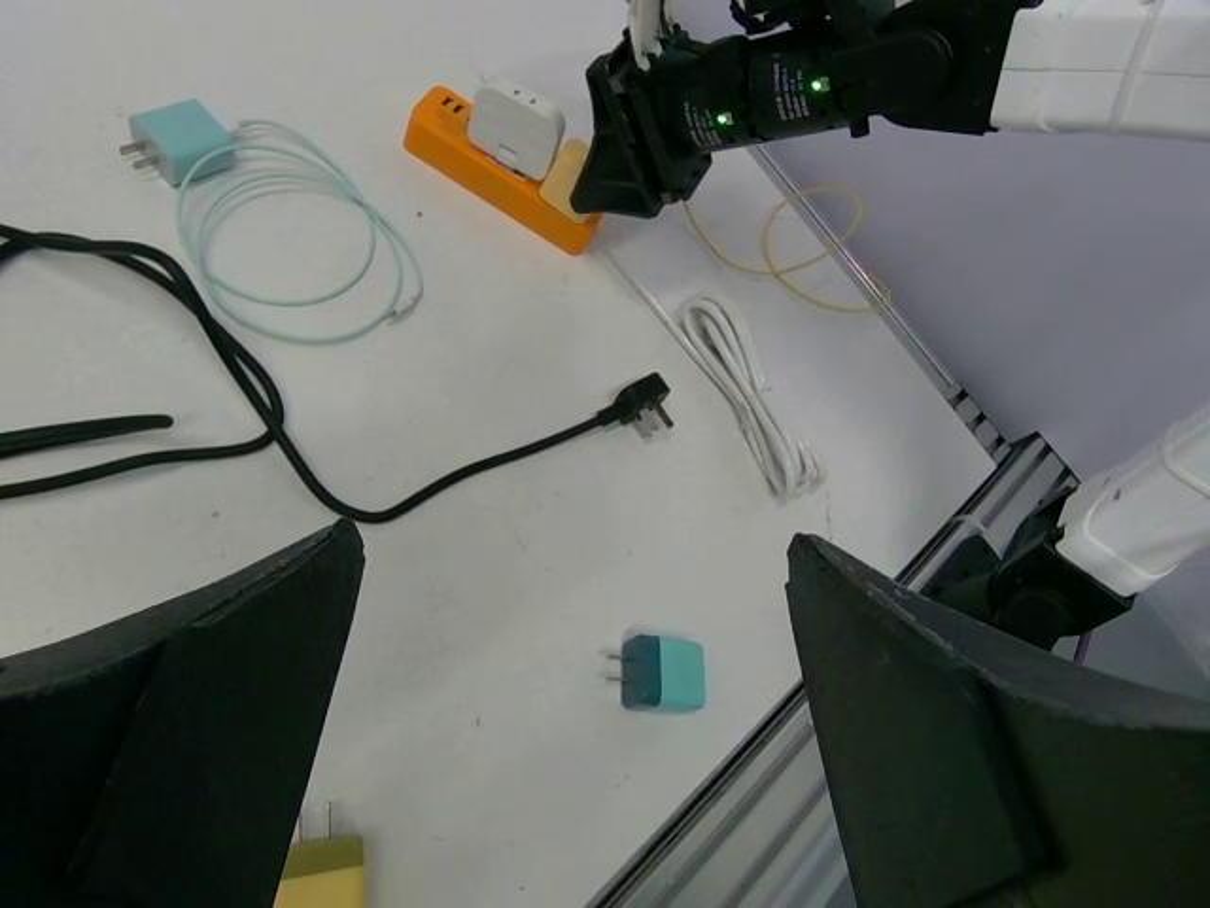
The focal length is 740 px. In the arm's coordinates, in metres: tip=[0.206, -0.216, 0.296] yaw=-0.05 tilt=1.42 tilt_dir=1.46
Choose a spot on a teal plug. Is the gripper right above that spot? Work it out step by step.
Teal plug: pixel (178, 133)
Going straight down, the gripper lands at: (354, 747)
Error right in the picture ≈ -0.173 m
Error up in the picture ≈ 0.335 m
Picture right, in the arm's axes = (cos(yaw), sin(yaw)) = (cos(-0.05), sin(-0.05)) = (0.999, -0.050)
Picture up, in the arm's axes = (-sin(yaw), cos(yaw)) = (0.050, 0.999)
Move = error right · picture right + error up · picture up = -0.173 · (0.999, -0.050) + 0.335 · (0.050, 0.999) = (-0.156, 0.343) m
Target = tip + move = (0.206, -0.216) + (-0.156, 0.343) = (0.050, 0.127) m
Length of the move = √((-0.156)² + 0.343²) = 0.377 m
Lined up (within 0.02 m)? 0.377 ≥ 0.02, so no
